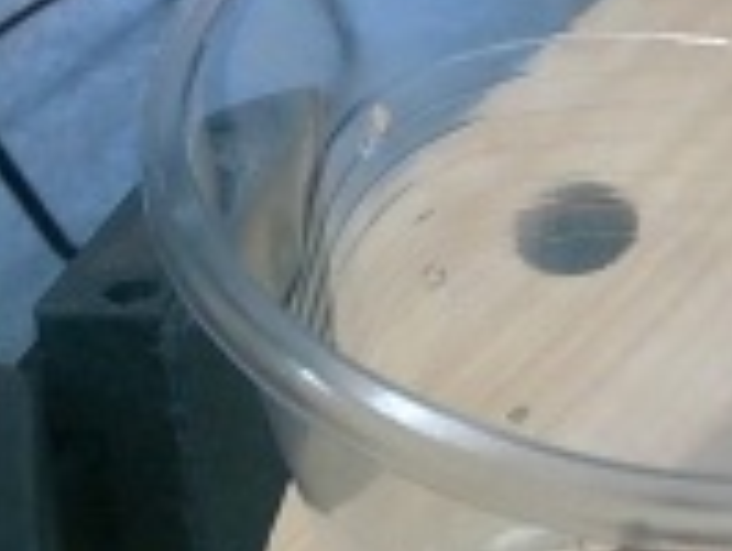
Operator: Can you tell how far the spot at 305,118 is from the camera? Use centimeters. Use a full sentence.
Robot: Seen from the camera, the spot at 305,118 lies at a depth of 10 centimeters.
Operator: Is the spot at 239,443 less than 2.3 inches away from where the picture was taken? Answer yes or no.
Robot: No.
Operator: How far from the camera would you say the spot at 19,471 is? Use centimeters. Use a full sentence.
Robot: The camera sees the spot at 19,471 at a depth of 7 centimeters.
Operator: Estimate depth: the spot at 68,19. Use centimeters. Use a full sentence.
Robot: Relative to the camera, the spot at 68,19 sits at a depth of 182 centimeters.
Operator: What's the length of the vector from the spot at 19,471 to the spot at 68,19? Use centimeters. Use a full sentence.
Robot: The Euclidean distance from the spot at 19,471 to the spot at 68,19 measures 184 centimeters.
